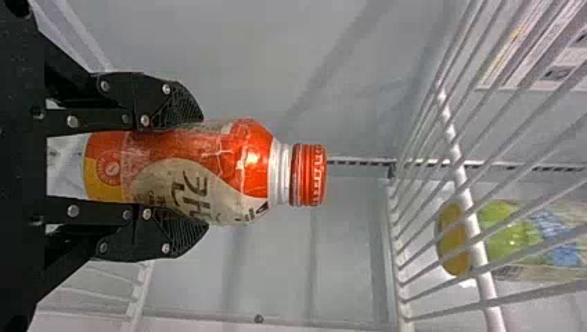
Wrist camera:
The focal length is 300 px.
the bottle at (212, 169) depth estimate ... 5.0 inches
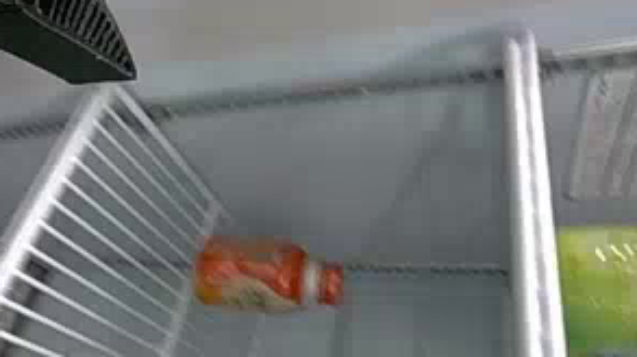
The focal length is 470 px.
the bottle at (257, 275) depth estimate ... 15.9 inches
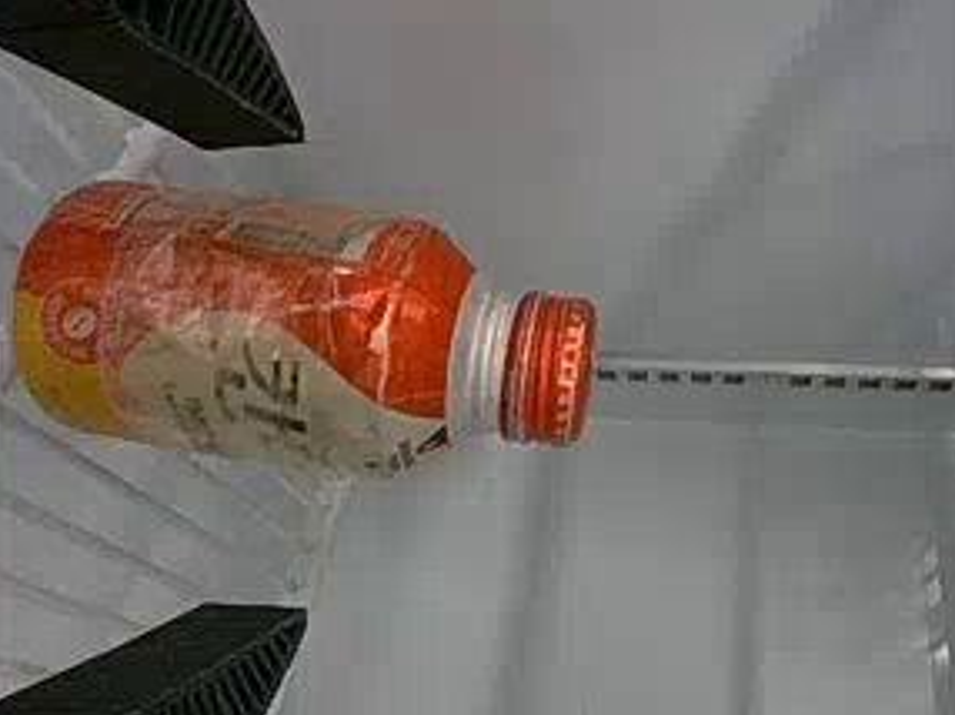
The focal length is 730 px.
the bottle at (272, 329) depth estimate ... 6.0 inches
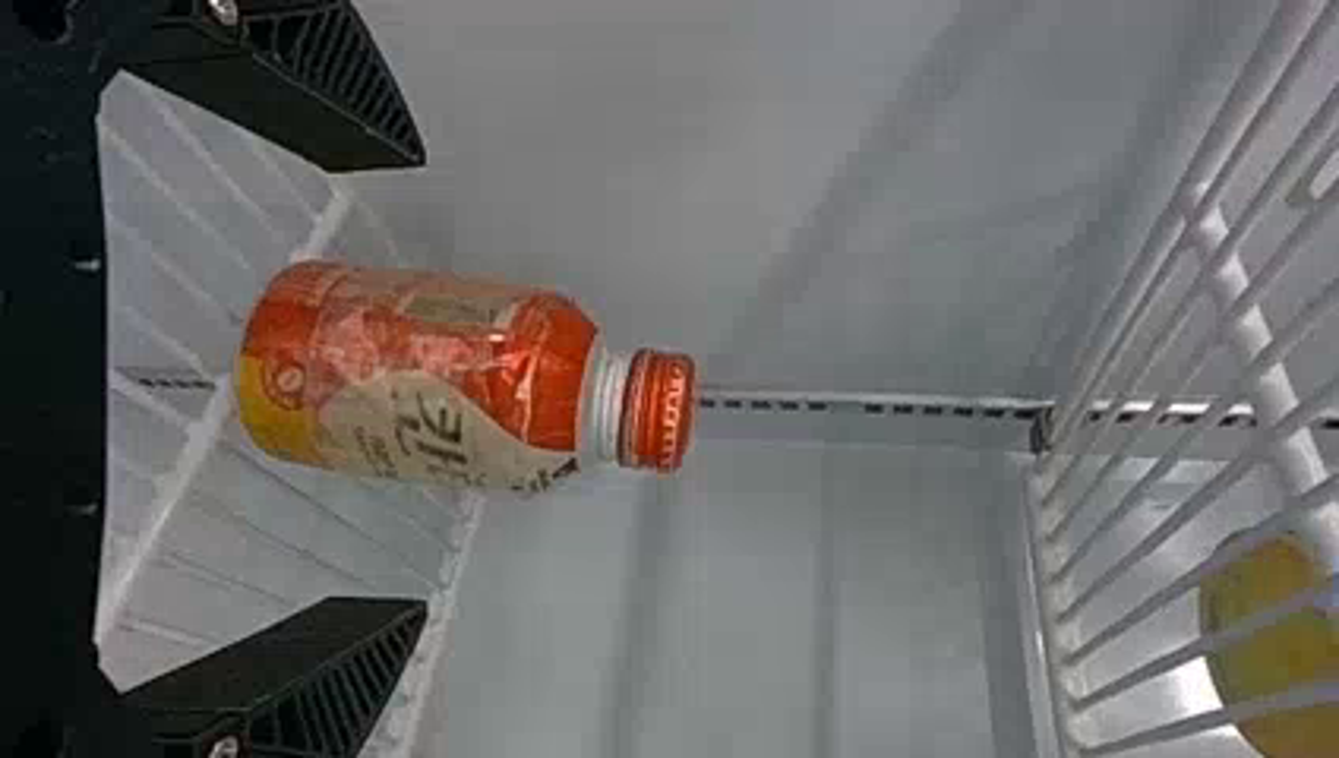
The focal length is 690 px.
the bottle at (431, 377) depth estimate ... 7.3 inches
